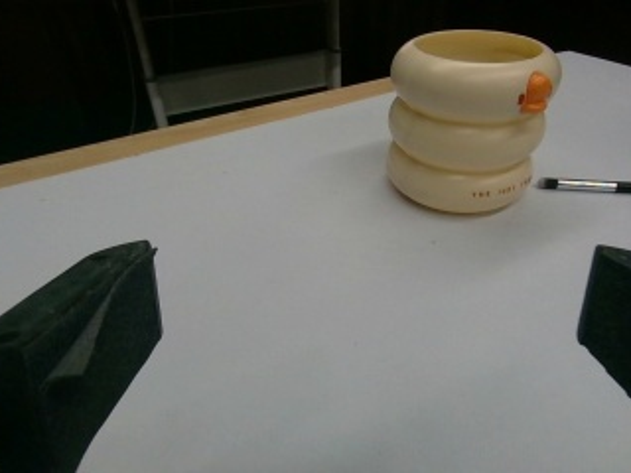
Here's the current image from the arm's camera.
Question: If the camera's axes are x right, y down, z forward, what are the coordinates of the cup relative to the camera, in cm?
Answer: 8.5, -6.9, 24.9

